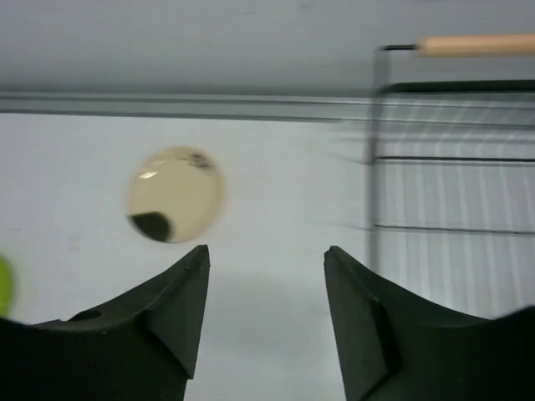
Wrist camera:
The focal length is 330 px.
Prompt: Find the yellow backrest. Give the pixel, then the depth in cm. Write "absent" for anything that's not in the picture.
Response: absent

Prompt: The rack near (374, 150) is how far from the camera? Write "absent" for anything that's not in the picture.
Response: 48.0 cm

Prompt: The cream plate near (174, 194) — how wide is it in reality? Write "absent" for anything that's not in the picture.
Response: 14.7 cm

